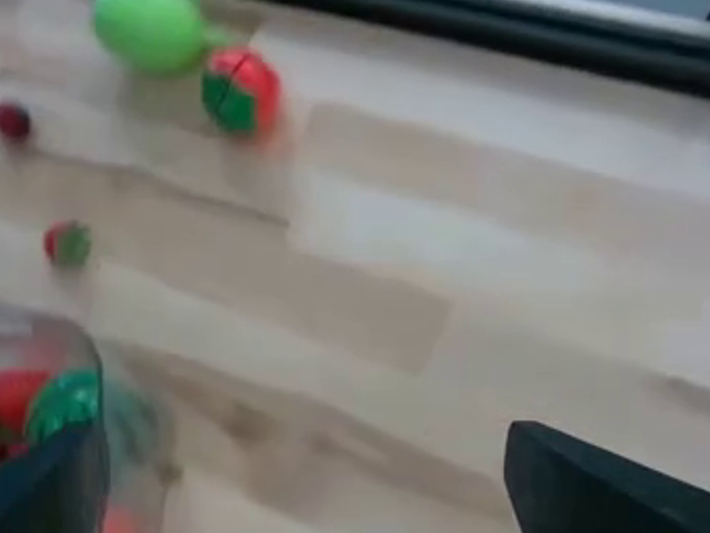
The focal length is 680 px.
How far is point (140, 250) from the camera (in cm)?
39.3
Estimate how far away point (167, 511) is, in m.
0.353
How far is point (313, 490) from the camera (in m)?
0.338
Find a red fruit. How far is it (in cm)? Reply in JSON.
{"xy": [9, 115], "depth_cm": 42.0}
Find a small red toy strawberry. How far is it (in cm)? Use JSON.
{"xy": [69, 234], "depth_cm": 38.4}
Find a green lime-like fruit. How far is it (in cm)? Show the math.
Location: (148, 23)
Endpoints: (94, 14), (206, 36)
Span in pixels = √((206 − 94)² + (36 − 14)²) = 114 px
Real span ≈ 6.6 cm
Depth = focal length × real span ÷ span in pixels = 680 × 6.6 ÷ 114 = 39.4 cm
